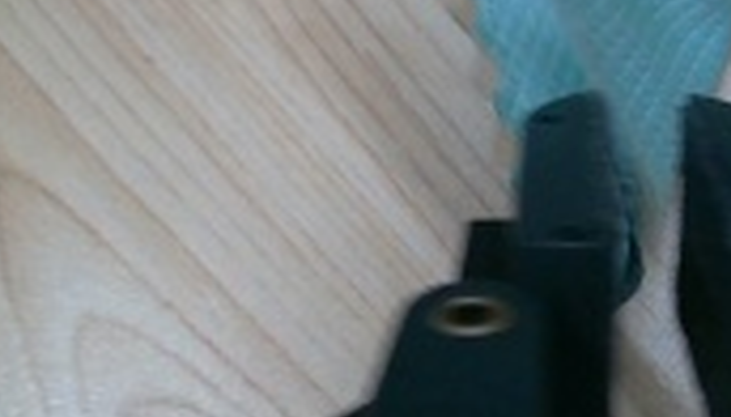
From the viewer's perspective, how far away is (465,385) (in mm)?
64

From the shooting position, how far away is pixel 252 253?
0.142 meters

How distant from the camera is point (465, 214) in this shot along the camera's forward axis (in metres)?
0.137

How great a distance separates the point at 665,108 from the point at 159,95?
8.1cm

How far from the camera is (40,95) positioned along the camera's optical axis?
0.163 m

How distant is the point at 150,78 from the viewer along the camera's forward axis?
160 millimetres

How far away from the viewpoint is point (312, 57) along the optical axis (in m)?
0.155

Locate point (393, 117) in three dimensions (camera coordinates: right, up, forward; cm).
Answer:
(0.5, 1.4, 14.7)

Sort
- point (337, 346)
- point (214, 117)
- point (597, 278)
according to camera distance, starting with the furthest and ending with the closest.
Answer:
point (214, 117)
point (337, 346)
point (597, 278)

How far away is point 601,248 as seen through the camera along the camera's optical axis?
0.074 meters

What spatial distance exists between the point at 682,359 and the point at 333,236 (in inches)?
2.10

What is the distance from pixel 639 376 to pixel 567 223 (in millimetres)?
51

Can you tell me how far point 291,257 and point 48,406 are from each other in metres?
0.037

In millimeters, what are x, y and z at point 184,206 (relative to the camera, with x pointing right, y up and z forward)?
(-26, 1, 148)

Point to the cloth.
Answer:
(635,138)

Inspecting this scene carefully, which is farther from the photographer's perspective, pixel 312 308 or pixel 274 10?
pixel 274 10

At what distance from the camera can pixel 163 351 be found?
138 millimetres
